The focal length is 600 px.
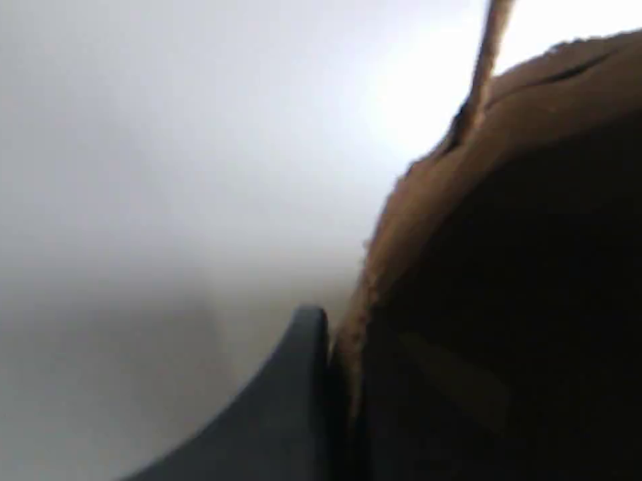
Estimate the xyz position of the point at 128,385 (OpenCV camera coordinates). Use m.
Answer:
(-0.088, 0.066, 0.283)

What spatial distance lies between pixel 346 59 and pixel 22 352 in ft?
0.685

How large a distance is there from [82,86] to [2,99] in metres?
0.031

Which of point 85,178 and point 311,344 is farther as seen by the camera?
point 85,178

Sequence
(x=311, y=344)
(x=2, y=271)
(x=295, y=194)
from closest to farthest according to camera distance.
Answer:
(x=311, y=344) < (x=2, y=271) < (x=295, y=194)

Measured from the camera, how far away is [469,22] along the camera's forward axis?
1.171 feet

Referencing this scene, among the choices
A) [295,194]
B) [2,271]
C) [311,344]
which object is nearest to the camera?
[311,344]

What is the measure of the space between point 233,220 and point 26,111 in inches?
4.03

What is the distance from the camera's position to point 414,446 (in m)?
0.070

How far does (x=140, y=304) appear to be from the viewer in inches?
11.07

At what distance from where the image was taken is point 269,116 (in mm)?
302

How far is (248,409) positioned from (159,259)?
21.3cm

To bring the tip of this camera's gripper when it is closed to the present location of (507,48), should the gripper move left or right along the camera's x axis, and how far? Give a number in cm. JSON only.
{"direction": "right", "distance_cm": 11.4}

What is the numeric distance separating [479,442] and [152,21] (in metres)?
0.251

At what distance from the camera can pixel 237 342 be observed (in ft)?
1.008

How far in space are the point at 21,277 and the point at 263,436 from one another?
0.218 m

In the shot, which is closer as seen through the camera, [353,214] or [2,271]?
[2,271]

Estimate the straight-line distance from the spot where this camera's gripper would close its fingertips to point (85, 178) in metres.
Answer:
0.182

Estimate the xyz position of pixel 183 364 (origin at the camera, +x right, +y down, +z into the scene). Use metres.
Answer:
(-0.066, 0.059, 0.295)

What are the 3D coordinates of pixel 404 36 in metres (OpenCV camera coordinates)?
(0.048, -0.116, 0.336)

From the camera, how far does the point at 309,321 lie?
0.110 meters

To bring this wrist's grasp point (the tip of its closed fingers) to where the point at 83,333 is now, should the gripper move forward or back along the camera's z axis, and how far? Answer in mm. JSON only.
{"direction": "forward", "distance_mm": 147}

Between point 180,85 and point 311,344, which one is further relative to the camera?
point 180,85

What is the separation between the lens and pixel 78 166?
261mm

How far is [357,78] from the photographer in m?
0.324

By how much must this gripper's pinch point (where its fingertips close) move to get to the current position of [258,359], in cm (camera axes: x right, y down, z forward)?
(-3.5, 3.9, 19.1)

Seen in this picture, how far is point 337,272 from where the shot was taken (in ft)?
1.088
